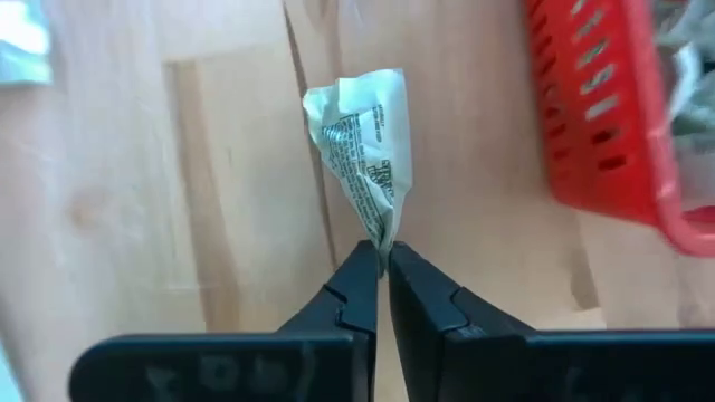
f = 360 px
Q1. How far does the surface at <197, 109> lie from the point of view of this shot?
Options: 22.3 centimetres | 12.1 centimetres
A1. 12.1 centimetres

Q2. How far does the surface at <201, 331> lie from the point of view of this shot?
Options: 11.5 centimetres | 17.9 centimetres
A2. 11.5 centimetres

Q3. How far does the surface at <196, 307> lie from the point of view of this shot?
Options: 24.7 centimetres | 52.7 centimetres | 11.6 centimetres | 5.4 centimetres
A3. 11.6 centimetres

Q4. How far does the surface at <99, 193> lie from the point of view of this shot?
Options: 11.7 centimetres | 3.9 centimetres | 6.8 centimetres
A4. 11.7 centimetres

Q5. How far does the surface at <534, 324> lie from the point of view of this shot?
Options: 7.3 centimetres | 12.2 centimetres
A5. 12.2 centimetres

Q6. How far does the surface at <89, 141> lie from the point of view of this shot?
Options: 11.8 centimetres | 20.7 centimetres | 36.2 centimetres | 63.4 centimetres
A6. 11.8 centimetres

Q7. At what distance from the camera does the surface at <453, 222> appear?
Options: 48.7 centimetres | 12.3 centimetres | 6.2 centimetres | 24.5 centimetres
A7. 12.3 centimetres

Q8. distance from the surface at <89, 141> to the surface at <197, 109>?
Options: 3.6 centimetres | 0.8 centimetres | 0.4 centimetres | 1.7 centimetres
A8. 3.6 centimetres

